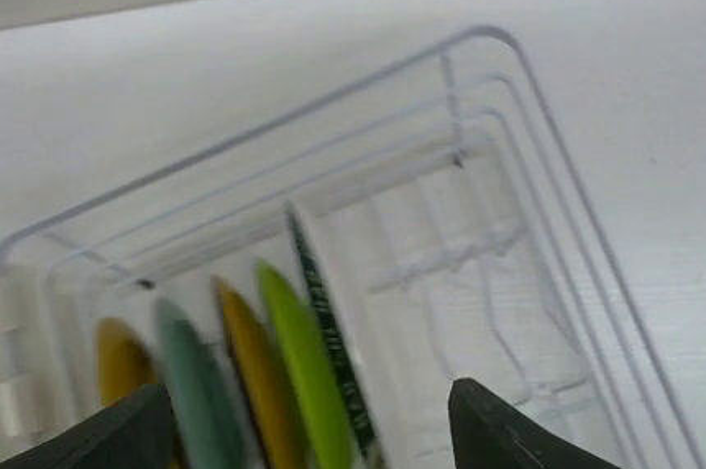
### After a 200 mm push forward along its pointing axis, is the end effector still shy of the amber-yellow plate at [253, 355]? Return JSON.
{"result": false}

